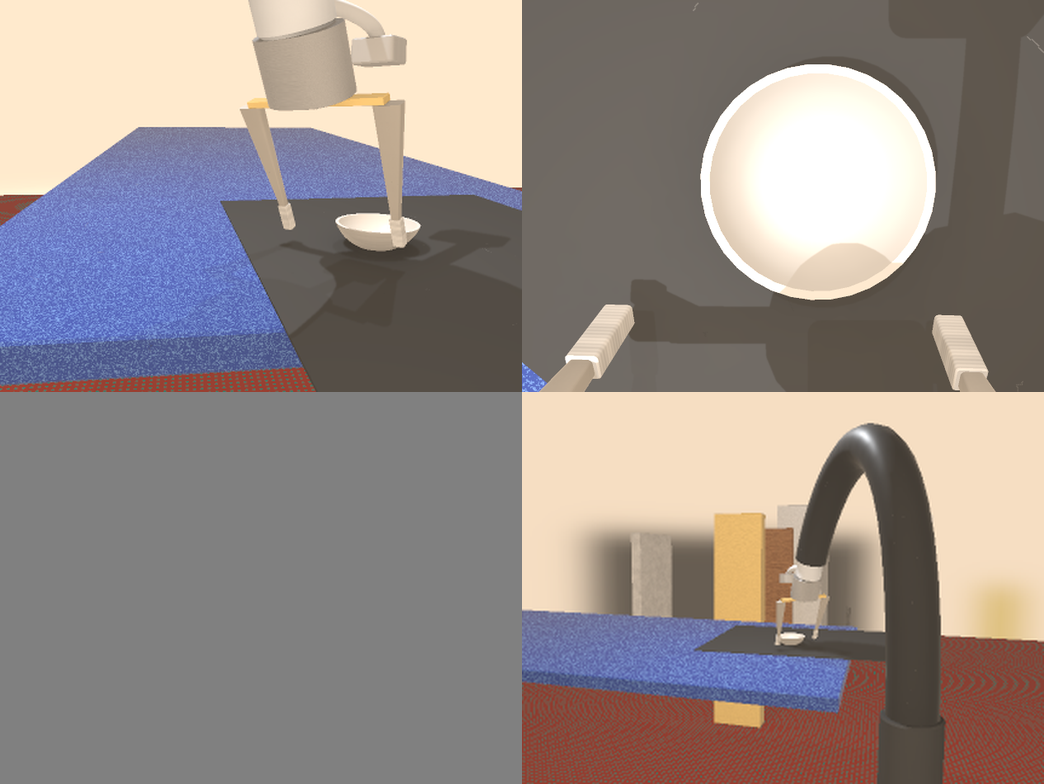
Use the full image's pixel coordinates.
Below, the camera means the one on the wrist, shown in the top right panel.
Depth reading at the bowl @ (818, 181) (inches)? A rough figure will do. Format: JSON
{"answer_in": 6}

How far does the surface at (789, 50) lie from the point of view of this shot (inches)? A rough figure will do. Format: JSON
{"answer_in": 7}

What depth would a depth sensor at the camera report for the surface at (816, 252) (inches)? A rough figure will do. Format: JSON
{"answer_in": 6}

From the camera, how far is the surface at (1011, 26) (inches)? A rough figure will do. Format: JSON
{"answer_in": 6}

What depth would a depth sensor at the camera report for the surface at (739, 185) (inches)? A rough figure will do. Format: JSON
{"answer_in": 6}

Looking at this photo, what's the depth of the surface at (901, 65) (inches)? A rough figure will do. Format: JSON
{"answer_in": 6}

